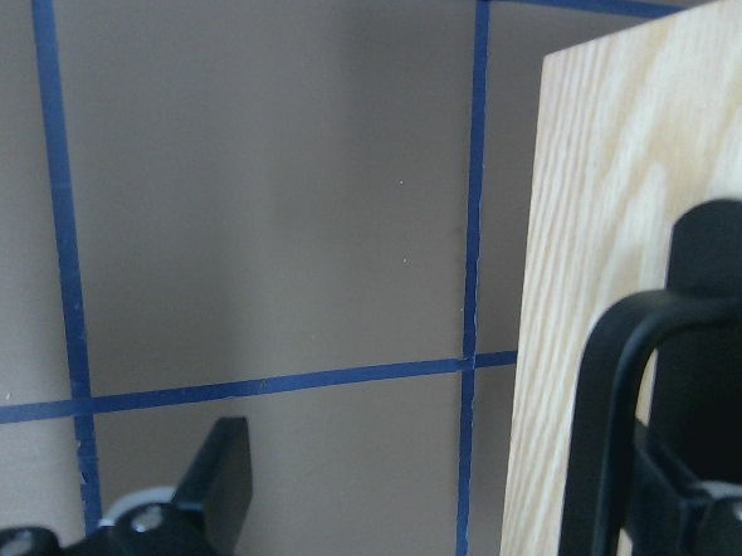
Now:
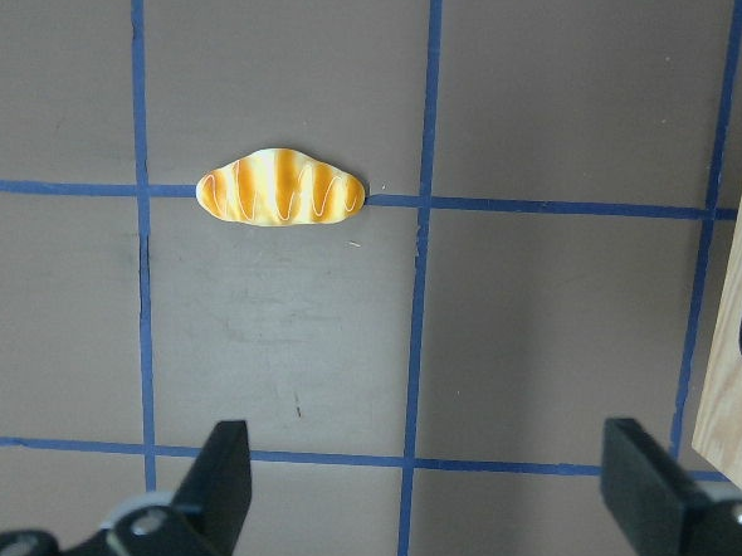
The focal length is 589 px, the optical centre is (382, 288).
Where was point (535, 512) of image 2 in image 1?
out of view
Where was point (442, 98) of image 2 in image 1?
[86, 256]
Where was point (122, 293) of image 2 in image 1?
out of view
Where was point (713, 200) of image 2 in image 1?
[471, 347]
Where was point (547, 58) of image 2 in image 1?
[241, 190]
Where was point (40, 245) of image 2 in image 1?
out of view
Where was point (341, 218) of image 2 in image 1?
out of view
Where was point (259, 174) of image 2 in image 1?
out of view
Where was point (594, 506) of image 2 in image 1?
out of view
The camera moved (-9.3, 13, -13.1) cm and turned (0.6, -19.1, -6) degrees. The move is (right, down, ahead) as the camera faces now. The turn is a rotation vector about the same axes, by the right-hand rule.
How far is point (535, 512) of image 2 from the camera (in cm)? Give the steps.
In image 1: out of view, so can't triangulate
Estimated depth ≈ 54.7 cm
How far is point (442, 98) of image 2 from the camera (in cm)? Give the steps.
In image 1: (86, 256)
Lens distortion: small
With the camera's turn undone = (86, 256) rotated by (-0.6, 19.1, 6) degrees = (307, 247)
Parallax in y = 247 - 98 = 149 px
Pixels from centre = 247 - 288 = -41 px
Depth = (focal length * move down - pixels from centre * move ahead) / parallax = (589 * 13 - (-41) * (-13.1)) / 149 = (7657 - 537.1) / 149 = 7119.9 / 149 = 47.8 cm
